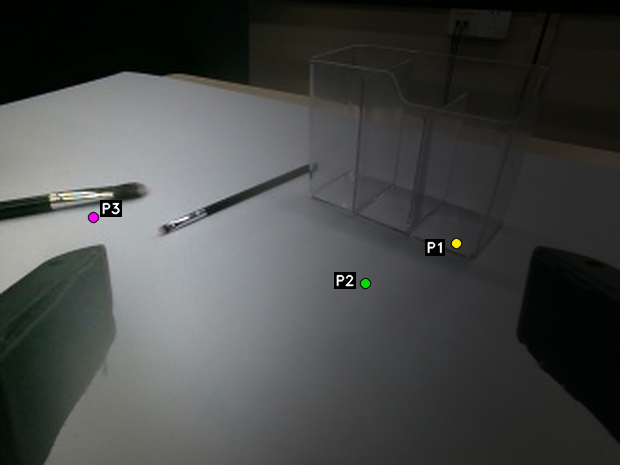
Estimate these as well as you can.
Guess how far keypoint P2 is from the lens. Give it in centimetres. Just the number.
24.1

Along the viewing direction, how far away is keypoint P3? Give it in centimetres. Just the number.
29.8

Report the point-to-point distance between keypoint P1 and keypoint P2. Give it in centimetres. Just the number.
6.4

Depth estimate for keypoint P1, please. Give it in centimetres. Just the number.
26.1

